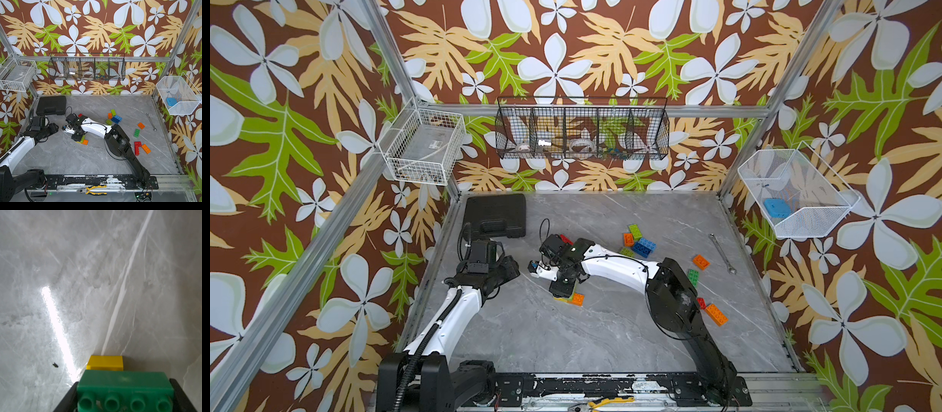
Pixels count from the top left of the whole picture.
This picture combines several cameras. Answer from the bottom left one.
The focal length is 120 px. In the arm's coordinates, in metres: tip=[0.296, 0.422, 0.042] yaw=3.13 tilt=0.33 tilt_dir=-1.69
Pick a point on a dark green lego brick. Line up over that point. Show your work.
Dark green lego brick: at (124, 379)
Spot straight below the gripper: (117, 389)
Gap right in the picture ≈ 0.005 m
Gap up in the picture ≈ 0.014 m
Picture right, in the arm's axes = (cos(yaw), sin(yaw)) = (cos(3.13), sin(3.13)) = (-1.000, 0.012)
Picture up, in the arm's axes = (-sin(yaw), cos(yaw)) = (-0.012, -1.000)
Move = gap right × picture right + gap up × picture up = 0.005 × (-1.000, 0.012) + 0.014 × (-0.012, -1.000) = (-0.005, -0.014) m
Target = tip + move = (0.296, 0.422) + (-0.005, -0.014) = (0.291, 0.408) m
Length of the move = √((-0.005)² + (-0.014)²) = 0.015 m
Lined up already (within 0.02 m)? 0.015 < 0.02, so yes
